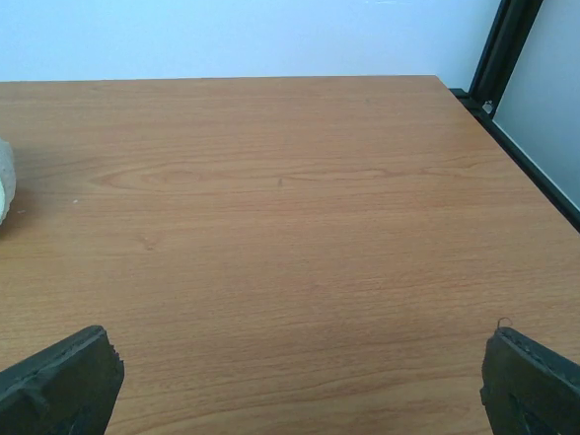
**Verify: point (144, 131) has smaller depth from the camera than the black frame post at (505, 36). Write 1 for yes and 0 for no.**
1

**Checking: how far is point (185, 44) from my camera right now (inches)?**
16.7

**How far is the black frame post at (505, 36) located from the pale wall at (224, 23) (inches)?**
12.7

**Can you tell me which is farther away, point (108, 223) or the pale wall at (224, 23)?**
pale wall at (224, 23)

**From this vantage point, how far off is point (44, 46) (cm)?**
41.0

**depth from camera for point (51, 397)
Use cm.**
7.0

